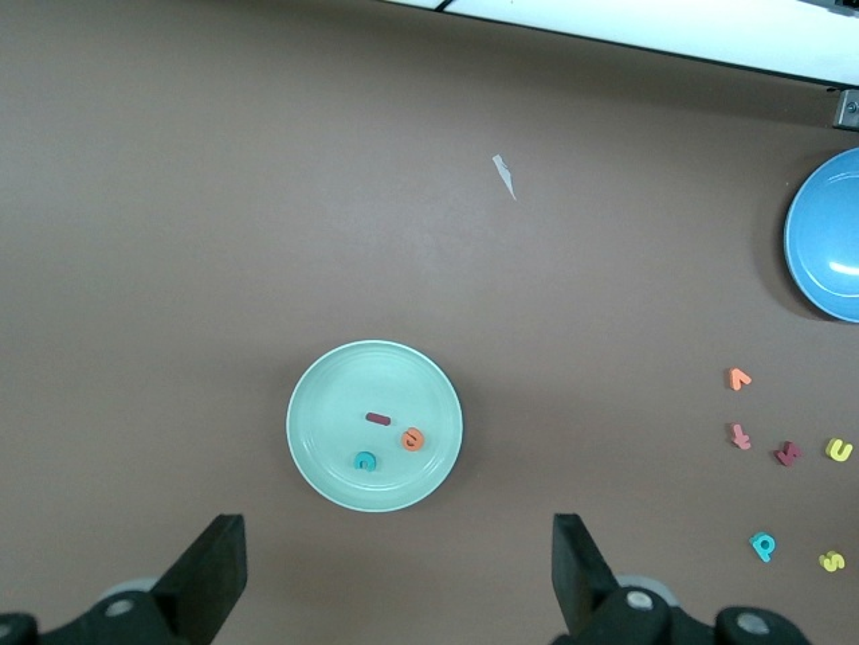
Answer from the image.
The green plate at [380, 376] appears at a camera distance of five hundred ninety-nine millimetres.
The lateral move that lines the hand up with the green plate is fifty-one millimetres to the left.
